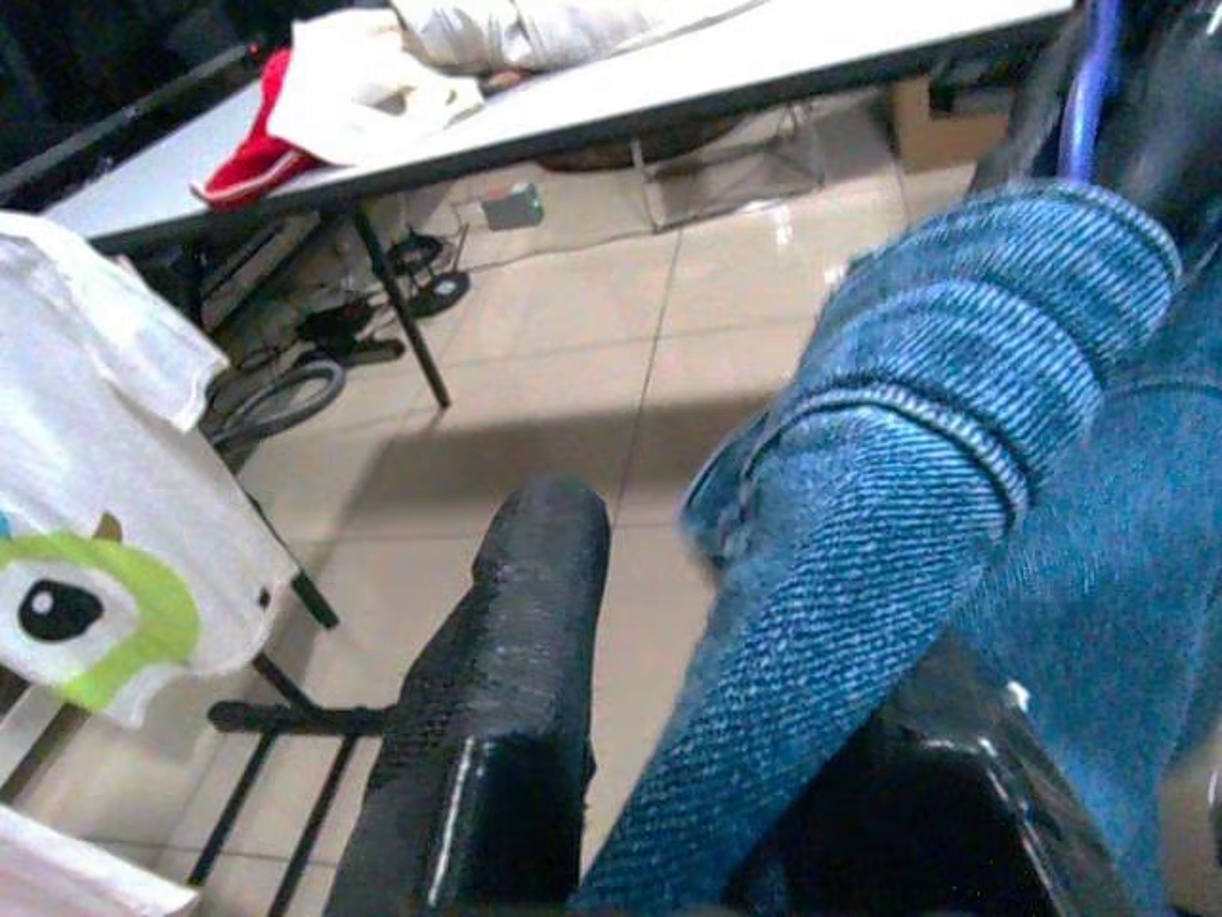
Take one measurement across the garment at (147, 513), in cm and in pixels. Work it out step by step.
Actual size ≈ 46.3 cm
Edge pixels: (147, 289), (147, 702)
Apparent size = 702 − 289 = 413 px
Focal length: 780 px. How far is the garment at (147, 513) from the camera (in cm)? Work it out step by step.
Depth = focal length × actual size ÷ apparent size = 780 × 46.3 ÷ 413 = 87.4 cm
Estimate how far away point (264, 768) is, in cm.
103.2
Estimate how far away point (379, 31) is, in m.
0.766
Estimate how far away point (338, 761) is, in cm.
101.0
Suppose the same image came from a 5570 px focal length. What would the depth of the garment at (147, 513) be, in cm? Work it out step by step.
Depth = focal length × actual size ÷ apparent size = 5570 × 46.3 ÷ 413 = 624.4 cm
